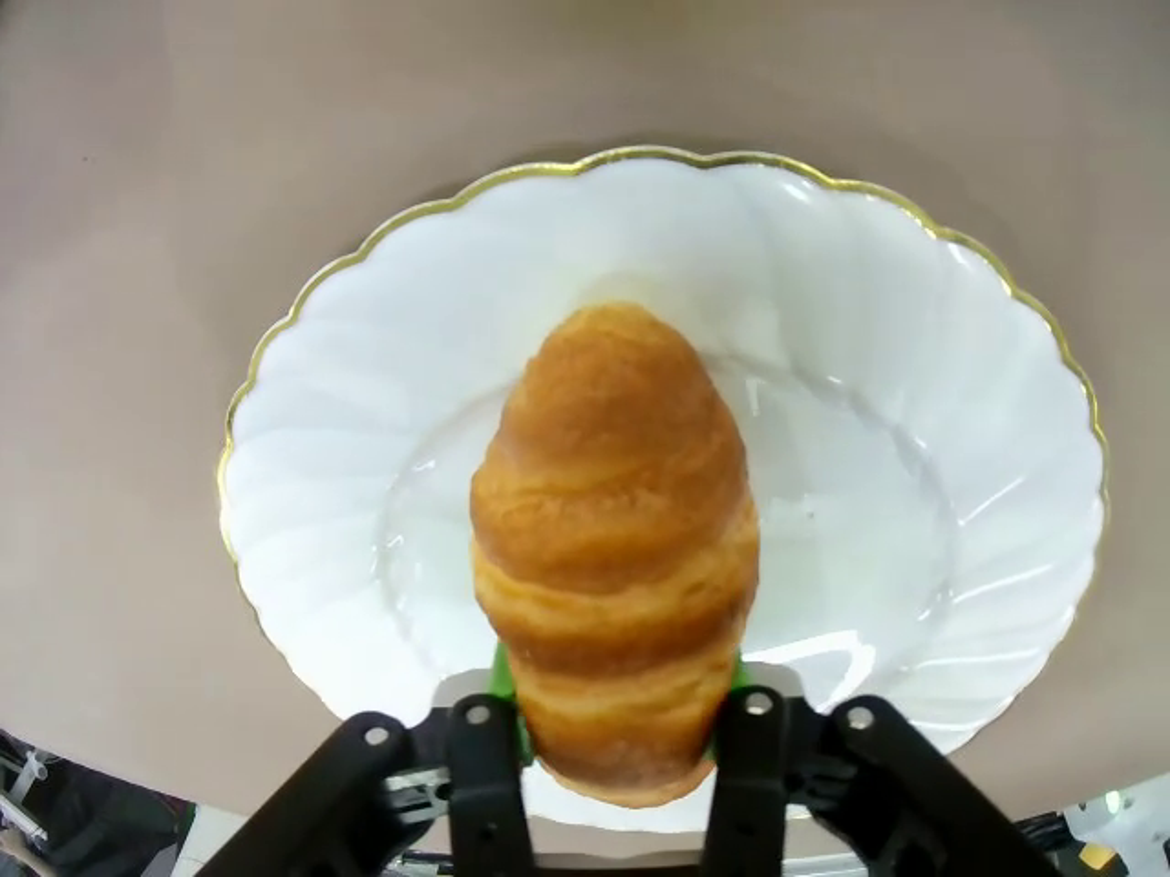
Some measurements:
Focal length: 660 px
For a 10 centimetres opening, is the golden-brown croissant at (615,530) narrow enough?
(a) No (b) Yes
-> b
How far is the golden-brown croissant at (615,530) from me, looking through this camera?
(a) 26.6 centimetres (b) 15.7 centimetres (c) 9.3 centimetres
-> c
